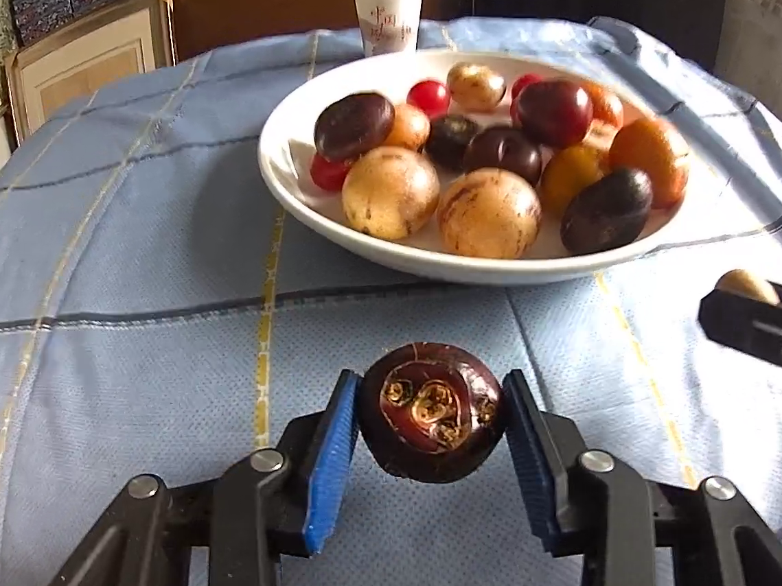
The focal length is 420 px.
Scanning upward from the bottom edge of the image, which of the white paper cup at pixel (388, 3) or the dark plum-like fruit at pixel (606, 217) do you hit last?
The white paper cup
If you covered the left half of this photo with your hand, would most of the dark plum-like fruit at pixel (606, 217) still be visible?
Yes
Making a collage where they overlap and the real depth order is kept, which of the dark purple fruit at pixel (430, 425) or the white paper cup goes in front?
The dark purple fruit
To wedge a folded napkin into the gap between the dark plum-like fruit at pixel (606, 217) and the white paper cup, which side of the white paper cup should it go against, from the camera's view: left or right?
Right
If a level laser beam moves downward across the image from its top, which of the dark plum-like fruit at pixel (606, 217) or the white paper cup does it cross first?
The white paper cup
